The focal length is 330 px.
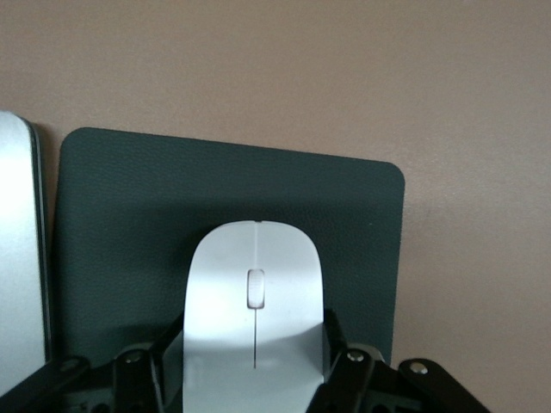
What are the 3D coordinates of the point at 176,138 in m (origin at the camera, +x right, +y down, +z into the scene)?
(-0.047, -0.033, 0.154)

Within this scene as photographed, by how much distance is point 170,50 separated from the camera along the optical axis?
15.5 centimetres

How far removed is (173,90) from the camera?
0.508 ft

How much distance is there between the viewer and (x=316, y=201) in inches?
6.58

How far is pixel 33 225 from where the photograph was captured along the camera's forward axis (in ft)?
0.438

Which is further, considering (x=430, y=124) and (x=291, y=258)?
(x=430, y=124)

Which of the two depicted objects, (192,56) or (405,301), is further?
(405,301)

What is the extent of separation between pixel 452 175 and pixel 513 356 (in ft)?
0.364

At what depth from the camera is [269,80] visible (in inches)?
6.45

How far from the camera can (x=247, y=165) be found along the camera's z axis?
0.161 metres

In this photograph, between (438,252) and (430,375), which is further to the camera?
(438,252)

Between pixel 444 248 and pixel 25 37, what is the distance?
22.5cm

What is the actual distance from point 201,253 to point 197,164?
4.5cm

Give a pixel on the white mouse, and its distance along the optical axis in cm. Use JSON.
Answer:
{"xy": [253, 315], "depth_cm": 12.8}

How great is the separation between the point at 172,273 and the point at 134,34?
0.111m

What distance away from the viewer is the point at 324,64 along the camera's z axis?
170mm

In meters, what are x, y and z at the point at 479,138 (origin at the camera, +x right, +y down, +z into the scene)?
(0.114, -0.041, 0.187)

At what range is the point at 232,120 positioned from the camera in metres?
0.160
